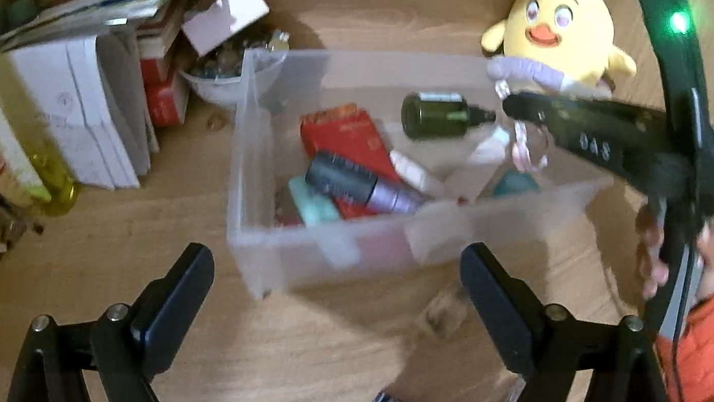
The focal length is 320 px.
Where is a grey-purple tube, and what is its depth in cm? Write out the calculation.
Location: (358, 182)
Opposite edges: (360, 205), (373, 172)
Apparent size = sqrt((373 - 360)^2 + (205 - 172)^2) = 35 px
Physical size ≈ 2.3 cm
Depth = focal length * physical size / apparent size = 320 * 2.3 / 35 = 21.0 cm
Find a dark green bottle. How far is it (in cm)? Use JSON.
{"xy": [435, 115], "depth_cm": 25.4}
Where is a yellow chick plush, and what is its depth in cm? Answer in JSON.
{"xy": [558, 33], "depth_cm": 26.7}
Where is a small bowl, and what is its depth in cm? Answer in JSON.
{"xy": [217, 84], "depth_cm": 24.3}
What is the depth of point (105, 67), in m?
0.154
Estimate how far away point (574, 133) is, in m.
0.124
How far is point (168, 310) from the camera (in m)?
0.070
